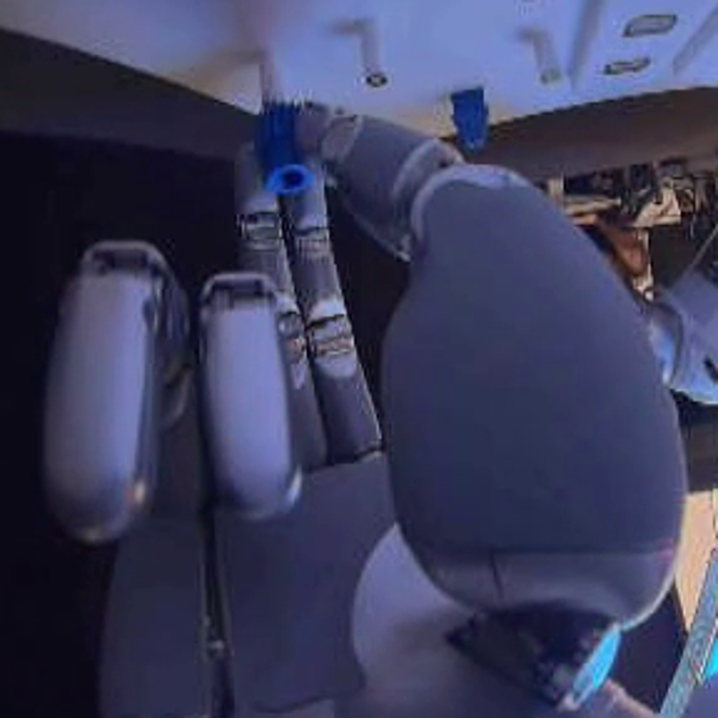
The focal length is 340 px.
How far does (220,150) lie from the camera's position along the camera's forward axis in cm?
19.4

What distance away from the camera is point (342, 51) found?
0.106 m

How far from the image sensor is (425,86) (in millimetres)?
139

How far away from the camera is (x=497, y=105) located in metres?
0.165

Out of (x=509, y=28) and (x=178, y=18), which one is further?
(x=509, y=28)

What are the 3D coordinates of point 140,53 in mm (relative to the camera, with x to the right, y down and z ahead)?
(-80, -79, 82)

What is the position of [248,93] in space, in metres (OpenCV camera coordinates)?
(-0.053, -0.093, 0.126)

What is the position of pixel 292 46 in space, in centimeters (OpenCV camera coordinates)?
(-2.7, -9.1, 9.9)

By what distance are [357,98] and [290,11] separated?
73 millimetres

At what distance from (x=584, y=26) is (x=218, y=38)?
14.3 cm

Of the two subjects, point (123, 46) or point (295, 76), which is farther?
point (295, 76)

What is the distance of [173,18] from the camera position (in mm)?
71

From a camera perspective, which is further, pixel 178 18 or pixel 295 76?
pixel 295 76

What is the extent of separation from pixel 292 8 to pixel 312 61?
32mm

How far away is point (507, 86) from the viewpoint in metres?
0.141

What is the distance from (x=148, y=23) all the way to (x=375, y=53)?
78 mm

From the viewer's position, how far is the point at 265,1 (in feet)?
0.243

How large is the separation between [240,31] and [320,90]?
0.056 metres

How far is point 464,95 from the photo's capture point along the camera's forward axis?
0.145 metres

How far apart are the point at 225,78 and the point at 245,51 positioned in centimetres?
2.0

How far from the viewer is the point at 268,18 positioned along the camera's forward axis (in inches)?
3.24
